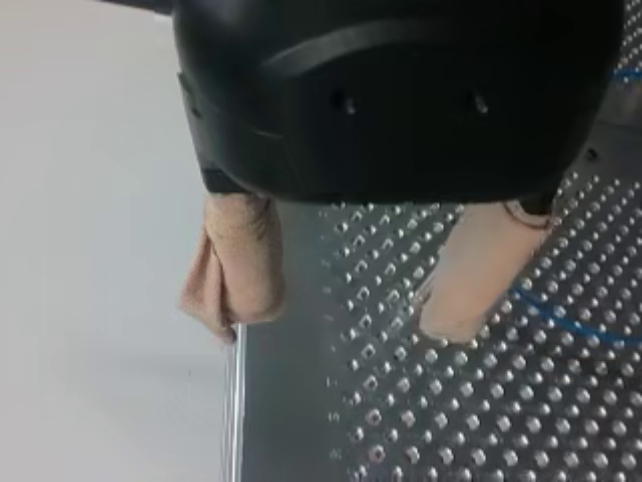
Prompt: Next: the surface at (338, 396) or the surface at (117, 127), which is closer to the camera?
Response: That would be the surface at (338, 396).

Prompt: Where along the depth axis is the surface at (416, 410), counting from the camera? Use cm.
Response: It's roughly 34.7 cm from the lens.

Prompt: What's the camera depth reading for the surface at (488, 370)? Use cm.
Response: It's 37.4 cm away.

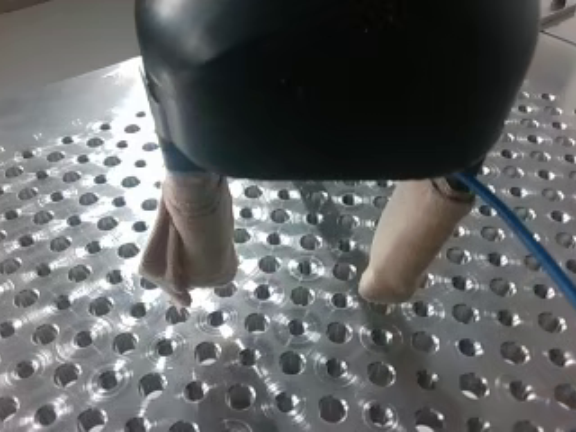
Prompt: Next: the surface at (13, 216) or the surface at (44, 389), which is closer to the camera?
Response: That would be the surface at (44, 389).

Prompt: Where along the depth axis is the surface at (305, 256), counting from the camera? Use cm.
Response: It's roughly 21.2 cm from the lens.

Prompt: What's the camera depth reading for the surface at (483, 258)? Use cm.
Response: It's 21.0 cm away.

